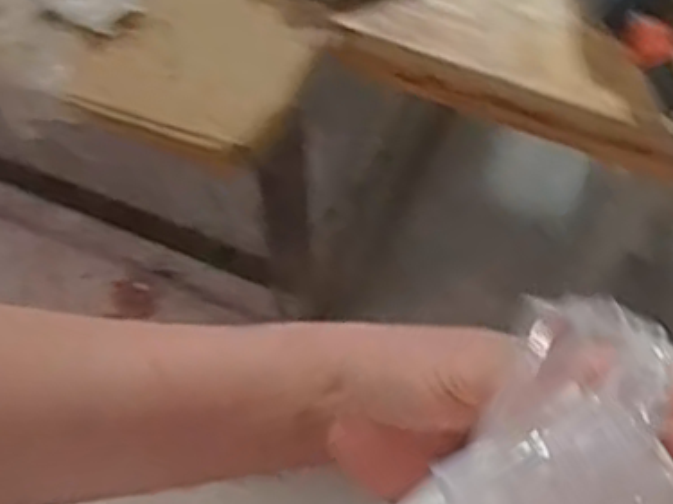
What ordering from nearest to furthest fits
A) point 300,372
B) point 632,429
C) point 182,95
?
point 632,429 < point 300,372 < point 182,95

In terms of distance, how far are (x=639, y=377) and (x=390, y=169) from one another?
1.226 metres

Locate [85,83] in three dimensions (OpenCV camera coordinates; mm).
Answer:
(-158, -106, 648)

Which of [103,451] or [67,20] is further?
[67,20]

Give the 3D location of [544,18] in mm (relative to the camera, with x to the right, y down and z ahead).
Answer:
(141, -158, 686)

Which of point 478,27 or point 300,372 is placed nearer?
point 300,372

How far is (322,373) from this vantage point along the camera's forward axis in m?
0.391

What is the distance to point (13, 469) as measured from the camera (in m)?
0.387

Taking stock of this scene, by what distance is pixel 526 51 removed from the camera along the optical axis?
67.8 centimetres

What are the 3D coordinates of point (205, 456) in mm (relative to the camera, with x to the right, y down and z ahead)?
(-50, 79, 405)

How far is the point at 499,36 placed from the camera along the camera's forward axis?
0.682 m

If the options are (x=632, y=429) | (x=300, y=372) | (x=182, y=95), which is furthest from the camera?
(x=182, y=95)

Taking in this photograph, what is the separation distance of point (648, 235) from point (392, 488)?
1.133 metres

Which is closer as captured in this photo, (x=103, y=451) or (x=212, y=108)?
(x=103, y=451)

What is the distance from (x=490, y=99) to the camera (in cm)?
67.4

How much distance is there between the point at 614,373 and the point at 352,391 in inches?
3.88

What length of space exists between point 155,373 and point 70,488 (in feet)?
0.180

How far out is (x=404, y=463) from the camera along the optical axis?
38.6 cm

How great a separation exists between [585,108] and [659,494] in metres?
0.328

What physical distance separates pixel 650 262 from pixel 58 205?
0.851 m

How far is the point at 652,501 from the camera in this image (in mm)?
384

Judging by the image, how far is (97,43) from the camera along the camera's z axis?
2.169 feet

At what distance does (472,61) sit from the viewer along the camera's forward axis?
0.678m
